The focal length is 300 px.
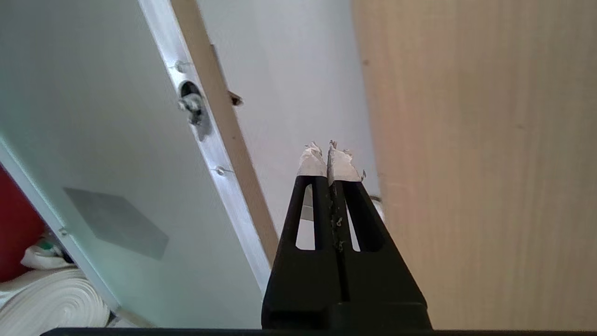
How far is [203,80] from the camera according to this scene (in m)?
0.208

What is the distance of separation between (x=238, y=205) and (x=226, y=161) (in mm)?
42

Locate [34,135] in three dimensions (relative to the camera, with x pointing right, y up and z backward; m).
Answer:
(-0.422, 0.054, -0.475)

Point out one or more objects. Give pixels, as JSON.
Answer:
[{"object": "wood-grain panel", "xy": [490, 164]}]

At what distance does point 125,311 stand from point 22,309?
19.3cm

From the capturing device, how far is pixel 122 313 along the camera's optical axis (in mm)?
722

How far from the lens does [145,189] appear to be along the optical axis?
0.422m

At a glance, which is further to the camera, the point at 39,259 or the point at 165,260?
the point at 39,259

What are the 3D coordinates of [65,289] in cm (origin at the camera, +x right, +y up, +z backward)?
(-51.0, -26.0, -65.0)

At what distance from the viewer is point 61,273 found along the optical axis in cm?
65.0

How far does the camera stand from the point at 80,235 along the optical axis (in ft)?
1.996

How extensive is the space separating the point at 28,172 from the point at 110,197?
0.823ft

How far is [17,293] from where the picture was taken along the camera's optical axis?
591 millimetres

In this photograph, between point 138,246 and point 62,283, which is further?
point 62,283

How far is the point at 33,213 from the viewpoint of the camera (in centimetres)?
71.3

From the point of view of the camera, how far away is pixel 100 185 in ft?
1.501

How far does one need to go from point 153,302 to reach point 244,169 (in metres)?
0.517

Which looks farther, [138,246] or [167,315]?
[167,315]
